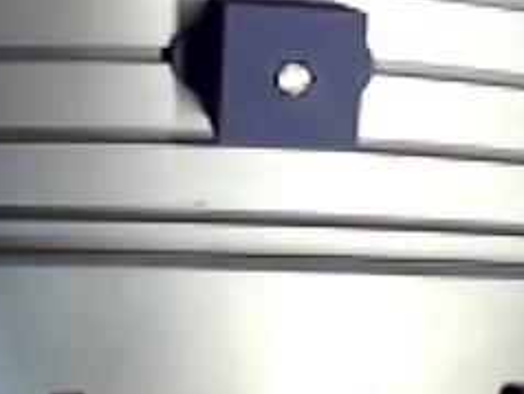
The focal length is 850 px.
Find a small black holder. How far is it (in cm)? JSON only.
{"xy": [271, 58], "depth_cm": 40.8}
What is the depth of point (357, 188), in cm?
51.1
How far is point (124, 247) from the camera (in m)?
0.529
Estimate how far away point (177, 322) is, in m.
0.539
